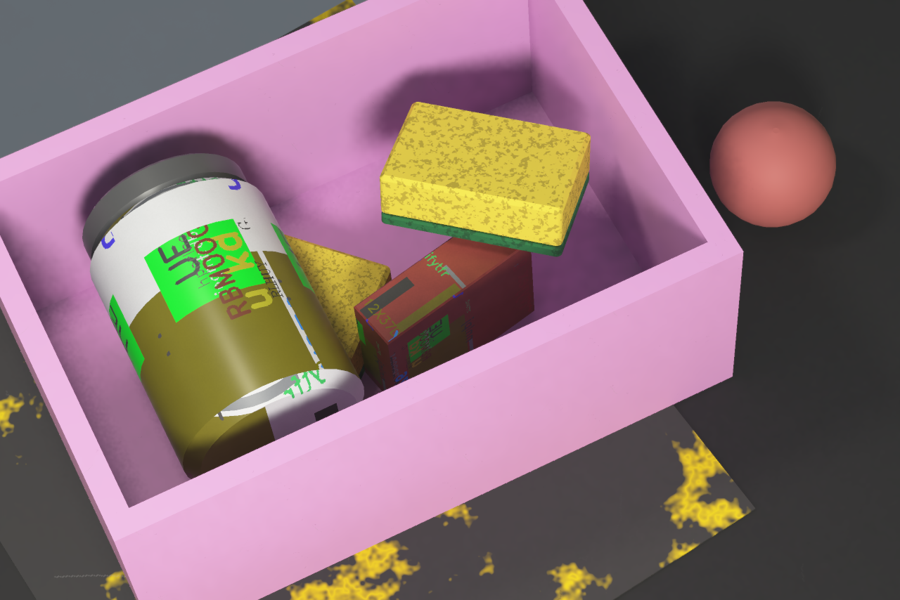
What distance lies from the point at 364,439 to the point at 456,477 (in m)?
0.087

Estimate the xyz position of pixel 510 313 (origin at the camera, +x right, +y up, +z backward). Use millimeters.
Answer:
(29, -7, -1250)

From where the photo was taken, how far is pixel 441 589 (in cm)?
120.2

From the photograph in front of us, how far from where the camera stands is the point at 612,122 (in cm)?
120.9

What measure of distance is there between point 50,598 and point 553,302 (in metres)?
0.279

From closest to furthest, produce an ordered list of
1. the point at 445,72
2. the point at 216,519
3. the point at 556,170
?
1. the point at 216,519
2. the point at 556,170
3. the point at 445,72

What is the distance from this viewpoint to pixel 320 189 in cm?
130.6

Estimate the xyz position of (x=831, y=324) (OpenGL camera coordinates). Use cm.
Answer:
(18.4, -1.2, -125.8)

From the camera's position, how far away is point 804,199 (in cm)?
124.6

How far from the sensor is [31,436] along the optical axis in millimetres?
1251

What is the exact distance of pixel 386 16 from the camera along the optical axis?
1.214m

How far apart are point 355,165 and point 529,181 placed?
0.149 meters

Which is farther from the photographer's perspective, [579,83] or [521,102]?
[521,102]

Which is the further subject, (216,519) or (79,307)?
(79,307)

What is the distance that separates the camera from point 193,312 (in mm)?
1142

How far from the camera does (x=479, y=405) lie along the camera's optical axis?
3.759 ft

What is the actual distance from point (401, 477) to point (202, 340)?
111 mm
